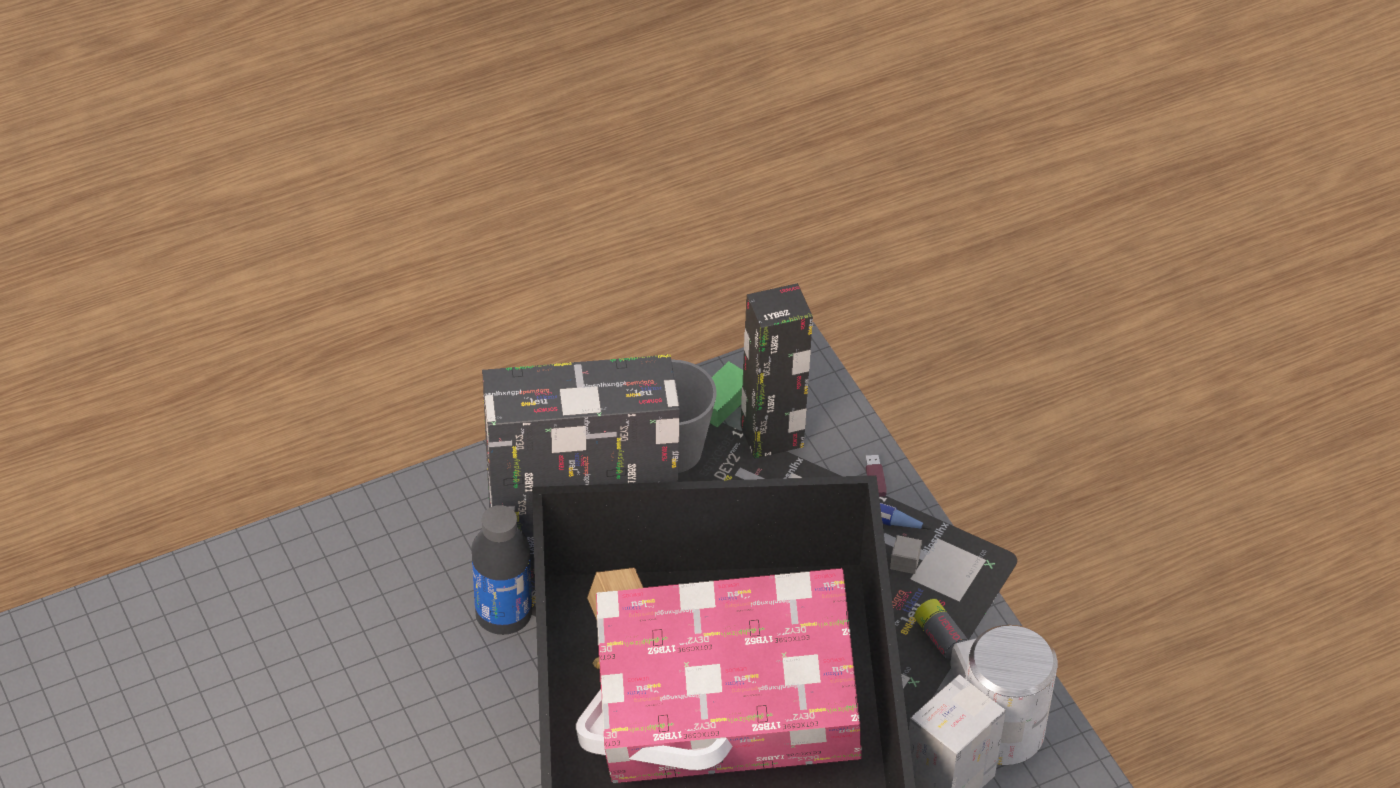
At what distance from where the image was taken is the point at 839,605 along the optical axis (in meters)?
2.569

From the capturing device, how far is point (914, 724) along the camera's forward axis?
2538 mm

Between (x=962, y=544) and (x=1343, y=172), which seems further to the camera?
(x=1343, y=172)

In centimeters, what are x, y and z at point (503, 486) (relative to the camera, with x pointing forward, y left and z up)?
(265.7, 17.0, -8.0)

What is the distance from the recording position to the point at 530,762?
2.619 metres

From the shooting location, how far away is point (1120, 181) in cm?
398.4

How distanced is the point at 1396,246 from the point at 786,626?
1629 millimetres

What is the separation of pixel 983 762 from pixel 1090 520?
107.7 centimetres

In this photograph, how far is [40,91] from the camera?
13.296 ft

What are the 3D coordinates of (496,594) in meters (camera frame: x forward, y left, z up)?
(2.659, 0.176, -0.174)

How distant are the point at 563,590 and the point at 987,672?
16.01 inches

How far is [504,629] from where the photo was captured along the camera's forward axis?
2.698 meters

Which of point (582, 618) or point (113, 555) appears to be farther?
point (113, 555)

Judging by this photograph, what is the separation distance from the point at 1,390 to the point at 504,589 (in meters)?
1.270

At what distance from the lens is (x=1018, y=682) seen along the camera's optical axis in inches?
100.33

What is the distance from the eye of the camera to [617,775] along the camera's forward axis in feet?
8.365

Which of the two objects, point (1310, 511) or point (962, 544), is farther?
point (1310, 511)
